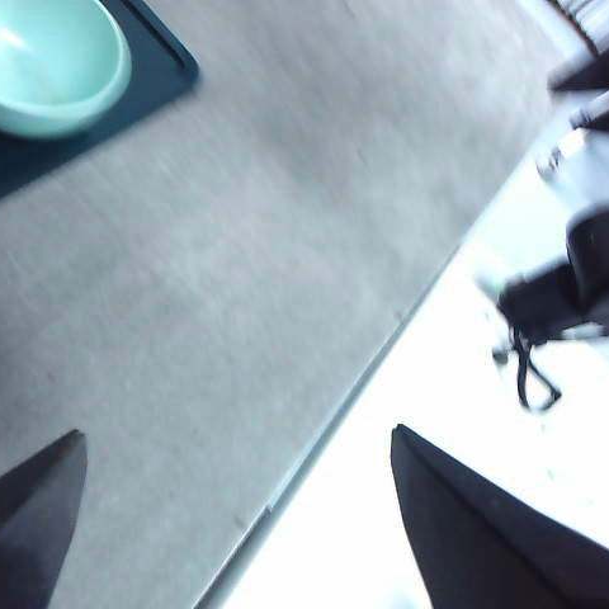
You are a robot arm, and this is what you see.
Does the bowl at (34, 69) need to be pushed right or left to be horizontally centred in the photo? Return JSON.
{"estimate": "right"}
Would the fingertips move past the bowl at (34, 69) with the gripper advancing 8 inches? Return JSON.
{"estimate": false}
